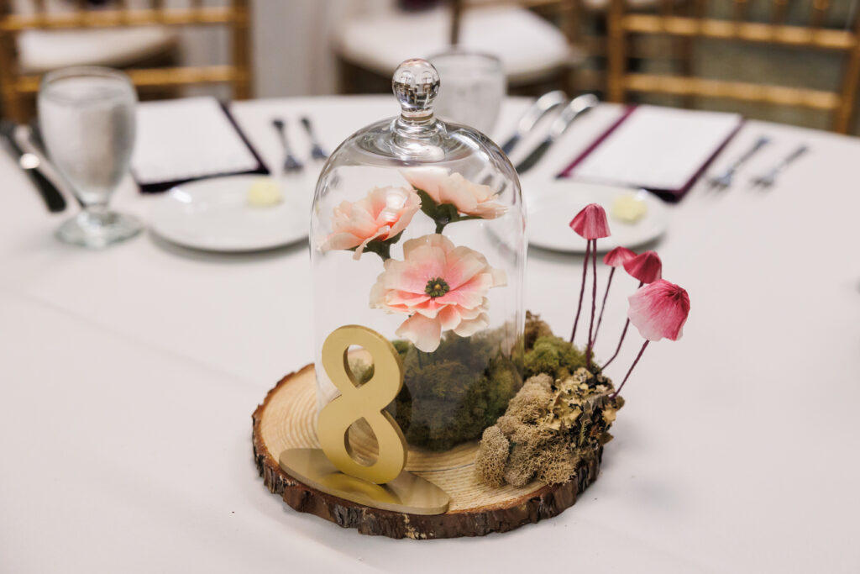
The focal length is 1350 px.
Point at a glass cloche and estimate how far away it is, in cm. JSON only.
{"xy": [424, 265], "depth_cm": 91.5}
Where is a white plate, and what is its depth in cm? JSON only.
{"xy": [231, 215], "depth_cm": 128.7}
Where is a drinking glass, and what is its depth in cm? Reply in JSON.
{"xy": [91, 147], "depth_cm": 122.6}
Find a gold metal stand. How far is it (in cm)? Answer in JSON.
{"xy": [364, 490], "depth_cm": 92.8}
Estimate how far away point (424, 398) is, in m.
0.94
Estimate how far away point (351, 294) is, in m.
0.97
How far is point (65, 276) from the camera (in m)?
1.20
